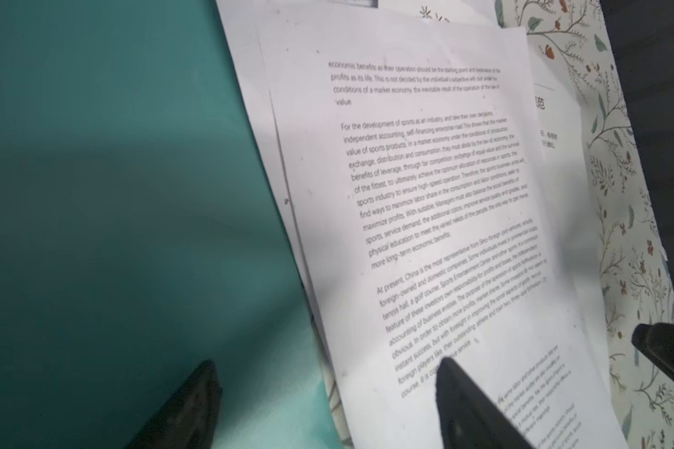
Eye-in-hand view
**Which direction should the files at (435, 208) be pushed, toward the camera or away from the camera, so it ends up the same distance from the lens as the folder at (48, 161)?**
Toward the camera

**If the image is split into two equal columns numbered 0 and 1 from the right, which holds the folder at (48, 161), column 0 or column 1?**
Column 1

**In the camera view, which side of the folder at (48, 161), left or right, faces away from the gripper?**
Left

